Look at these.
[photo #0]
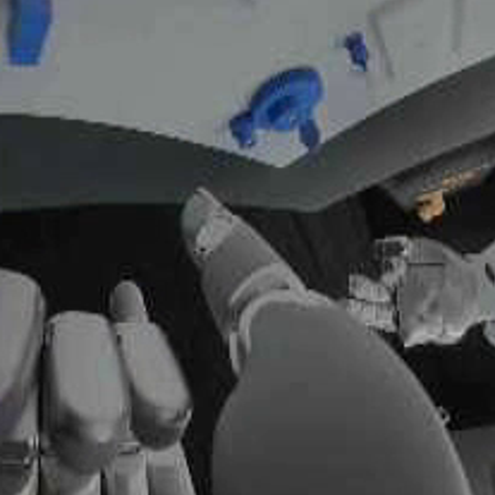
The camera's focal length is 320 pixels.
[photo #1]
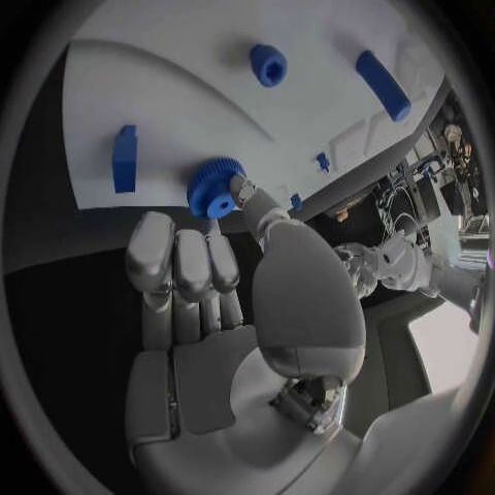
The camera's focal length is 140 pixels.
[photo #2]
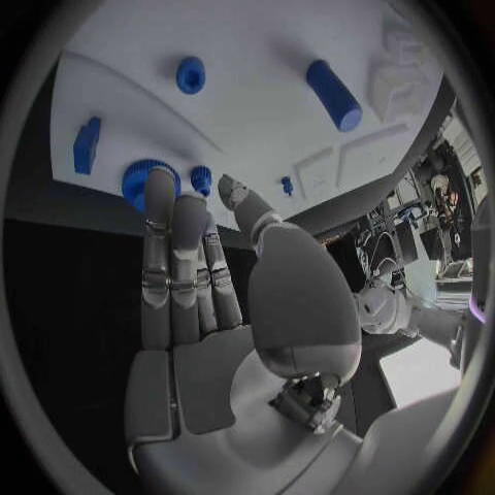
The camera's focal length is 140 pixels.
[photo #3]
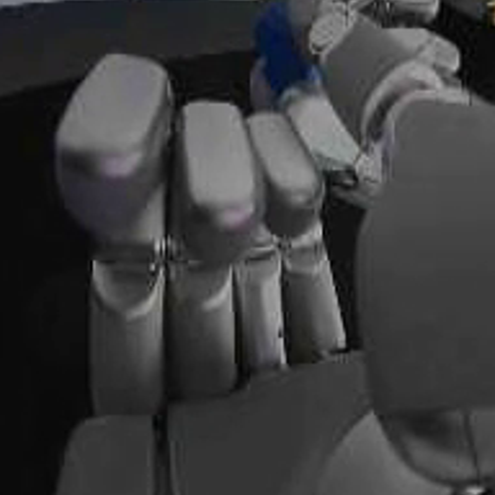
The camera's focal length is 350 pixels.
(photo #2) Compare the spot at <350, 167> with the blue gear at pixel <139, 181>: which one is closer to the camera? the blue gear at pixel <139, 181>
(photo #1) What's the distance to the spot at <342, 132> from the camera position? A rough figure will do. around 116 mm
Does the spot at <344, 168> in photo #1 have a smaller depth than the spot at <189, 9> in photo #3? yes
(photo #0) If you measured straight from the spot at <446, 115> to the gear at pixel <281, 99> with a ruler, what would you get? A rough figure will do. around 353 mm
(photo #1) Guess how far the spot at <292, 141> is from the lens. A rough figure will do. around 116 mm
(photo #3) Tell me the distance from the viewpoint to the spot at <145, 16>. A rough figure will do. around 266 mm
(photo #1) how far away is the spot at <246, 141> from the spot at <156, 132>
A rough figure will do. around 70 mm
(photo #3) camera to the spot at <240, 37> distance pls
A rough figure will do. around 405 mm
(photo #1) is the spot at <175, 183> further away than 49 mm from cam yes
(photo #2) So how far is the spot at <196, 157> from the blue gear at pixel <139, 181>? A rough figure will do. around 56 mm
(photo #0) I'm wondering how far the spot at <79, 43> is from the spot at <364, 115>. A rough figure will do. around 306 mm
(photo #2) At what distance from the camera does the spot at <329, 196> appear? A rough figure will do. around 249 mm
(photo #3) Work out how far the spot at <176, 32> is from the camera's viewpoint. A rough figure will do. around 318 mm
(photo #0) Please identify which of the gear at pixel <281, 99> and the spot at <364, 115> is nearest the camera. the gear at pixel <281, 99>
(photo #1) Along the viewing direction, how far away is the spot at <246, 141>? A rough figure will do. around 102 mm
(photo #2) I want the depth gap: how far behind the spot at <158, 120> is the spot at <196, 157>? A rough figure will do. around 41 mm
